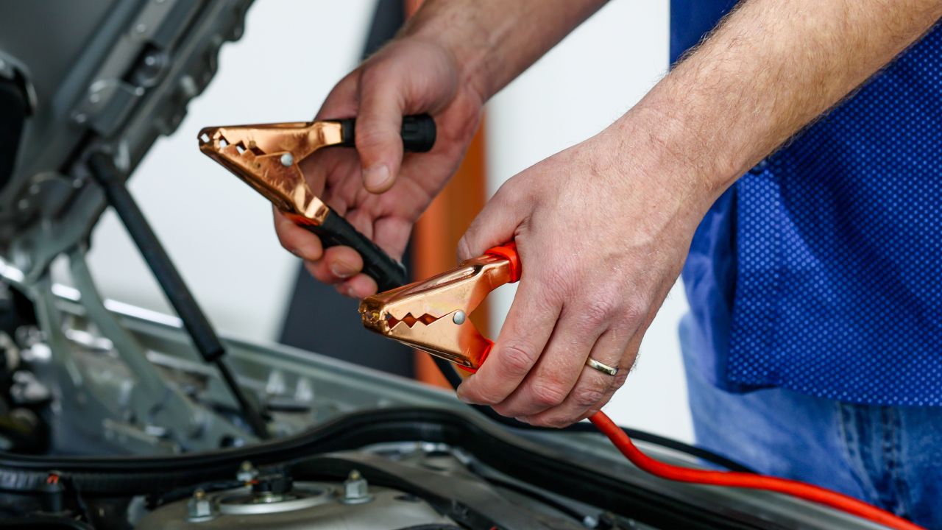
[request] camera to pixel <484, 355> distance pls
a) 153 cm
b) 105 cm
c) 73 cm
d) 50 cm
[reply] c
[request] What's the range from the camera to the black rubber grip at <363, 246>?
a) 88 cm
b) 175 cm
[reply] a
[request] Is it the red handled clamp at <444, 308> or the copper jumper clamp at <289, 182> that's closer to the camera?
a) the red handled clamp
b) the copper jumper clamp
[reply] a
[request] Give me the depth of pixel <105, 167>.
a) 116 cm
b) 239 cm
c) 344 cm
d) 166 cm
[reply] a
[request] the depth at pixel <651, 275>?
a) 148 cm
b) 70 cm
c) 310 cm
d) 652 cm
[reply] b
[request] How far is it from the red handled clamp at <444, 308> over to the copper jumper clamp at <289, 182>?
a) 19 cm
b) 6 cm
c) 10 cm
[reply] a
